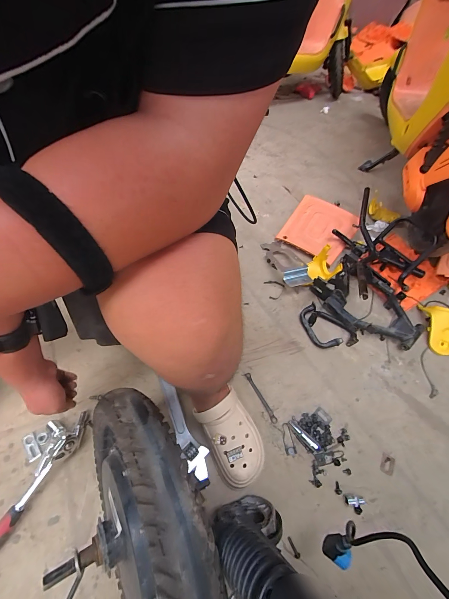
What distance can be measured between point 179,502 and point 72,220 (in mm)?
276

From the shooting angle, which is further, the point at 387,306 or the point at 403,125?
the point at 403,125

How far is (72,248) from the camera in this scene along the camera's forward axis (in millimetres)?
149

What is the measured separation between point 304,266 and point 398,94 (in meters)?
1.059

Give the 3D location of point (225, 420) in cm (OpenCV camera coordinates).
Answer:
(0.1, 26.7, 56.6)

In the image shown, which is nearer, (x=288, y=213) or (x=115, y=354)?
(x=115, y=354)

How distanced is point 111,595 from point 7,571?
0.195 m

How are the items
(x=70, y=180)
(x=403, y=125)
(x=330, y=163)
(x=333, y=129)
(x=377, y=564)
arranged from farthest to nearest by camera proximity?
(x=333, y=129) → (x=330, y=163) → (x=403, y=125) → (x=377, y=564) → (x=70, y=180)

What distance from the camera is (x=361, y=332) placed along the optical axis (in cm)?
80.4

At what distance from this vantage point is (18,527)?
0.502 m

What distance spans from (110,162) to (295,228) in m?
0.958

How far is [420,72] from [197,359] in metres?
1.637

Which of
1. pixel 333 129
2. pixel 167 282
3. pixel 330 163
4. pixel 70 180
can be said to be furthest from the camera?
pixel 333 129

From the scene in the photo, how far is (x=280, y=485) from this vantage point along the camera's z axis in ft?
1.902

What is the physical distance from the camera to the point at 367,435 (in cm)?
65.4

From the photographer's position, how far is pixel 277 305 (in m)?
0.842

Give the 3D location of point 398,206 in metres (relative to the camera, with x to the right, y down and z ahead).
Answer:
(0.714, -0.380, 1.057)

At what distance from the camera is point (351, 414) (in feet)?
2.172

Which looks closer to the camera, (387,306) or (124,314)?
(124,314)

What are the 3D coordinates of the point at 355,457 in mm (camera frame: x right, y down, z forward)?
(313, 376, 613)

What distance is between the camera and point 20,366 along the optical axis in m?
0.394

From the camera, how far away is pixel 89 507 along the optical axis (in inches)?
20.72

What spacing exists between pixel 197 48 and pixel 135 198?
0.094 meters
